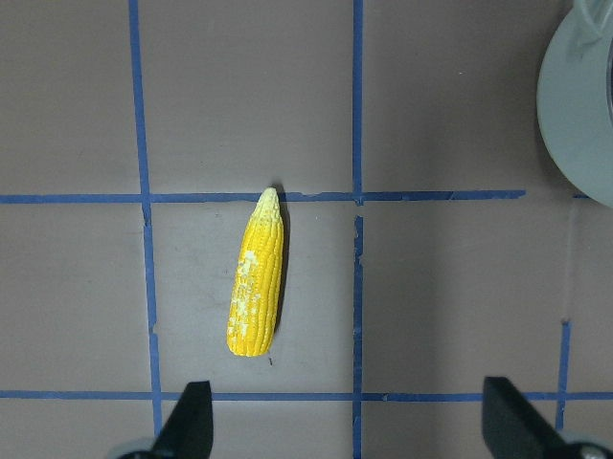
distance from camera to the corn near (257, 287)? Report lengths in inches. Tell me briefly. It's about 18.3 inches away.
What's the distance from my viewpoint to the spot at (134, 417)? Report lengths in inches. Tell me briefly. Roughly 21.2 inches from the viewpoint.
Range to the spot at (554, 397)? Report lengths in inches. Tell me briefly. Roughly 20.5 inches from the viewpoint.
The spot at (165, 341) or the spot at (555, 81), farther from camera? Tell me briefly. That would be the spot at (165, 341).
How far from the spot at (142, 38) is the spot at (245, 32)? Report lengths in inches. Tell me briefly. It comes to 4.4 inches.
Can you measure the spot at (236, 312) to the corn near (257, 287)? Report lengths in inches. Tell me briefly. Close to 1.4 inches.
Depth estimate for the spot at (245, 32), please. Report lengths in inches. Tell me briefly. Somewhere near 18.6 inches.
